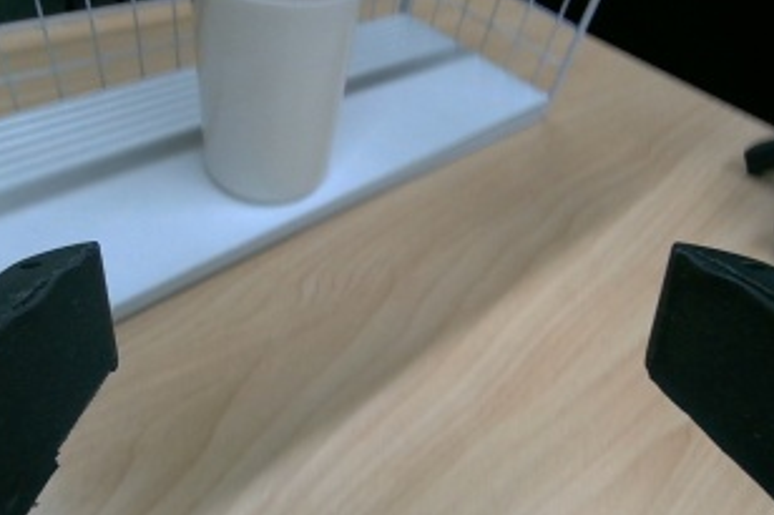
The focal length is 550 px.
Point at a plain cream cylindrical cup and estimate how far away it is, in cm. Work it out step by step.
Pixel: (272, 79)
Edges: (199, 89), (343, 89)
Span in the image = 343 − 199 = 144 px
True span ≈ 6.3 cm
Depth = focal length × true span / span in the image = 550 × 6.3 / 144 = 24.1 cm
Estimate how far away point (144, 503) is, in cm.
18.8
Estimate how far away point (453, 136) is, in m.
0.343
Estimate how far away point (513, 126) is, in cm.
38.2
